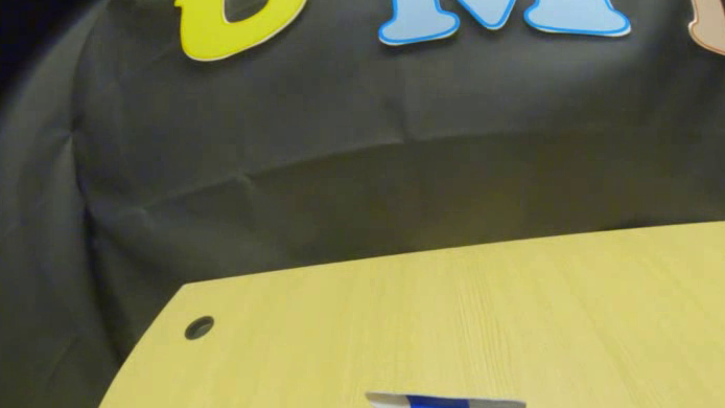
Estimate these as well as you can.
Input: Estimate the distance from the camera to the black cloth wall at pixel <454, 155>.
Output: Approximately 51.4 cm.
Input: I'm trying to figure out if the pale wooden desktop at pixel <286, 375> or the spot at <352, 268> is closer to the camera. Which?
Output: It's the pale wooden desktop at pixel <286, 375>.
Input: camera to the spot at <320, 142> distance pls
Output: I'd estimate 56.2 cm.
Input: Work out how far the spot at <325, 290> is from the camera's viewpoint.
Output: It's 52.7 cm away.
Input: Compare the depth of the spot at <702, 329> and the spot at <397, 116>; which is closer to the camera?
Output: The spot at <702, 329>.
Input: The spot at <321, 207> from the spot at <352, 268>, distance?
Output: I'd say 13.3 cm.
Input: Give the depth of the spot at <321, 207> relative to the camera.
Output: Approximately 59.1 cm.
